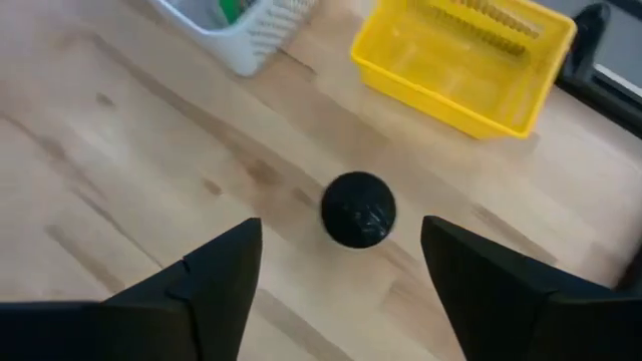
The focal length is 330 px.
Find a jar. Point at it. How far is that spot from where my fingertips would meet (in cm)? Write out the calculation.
Where the fingertips would meet: at (350, 235), depth ~ 10.9 cm
Jar: at (358, 209), depth ~ 18.2 cm
Ahead = object depth - fingertip depth = 18.2 - 10.9 = 7.3 cm
Right of the fingertips ~ 1.2 cm
Down from the fingertips ~ -0.2 cm
Distance = sqrt(ahead**2 + right**2 + down**2) = sqrt(7.3**2 + 1.2**2 + (-0.2)**2) = 7.4 cm
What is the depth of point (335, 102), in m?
0.314
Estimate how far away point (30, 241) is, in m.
0.301
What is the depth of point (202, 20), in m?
0.330
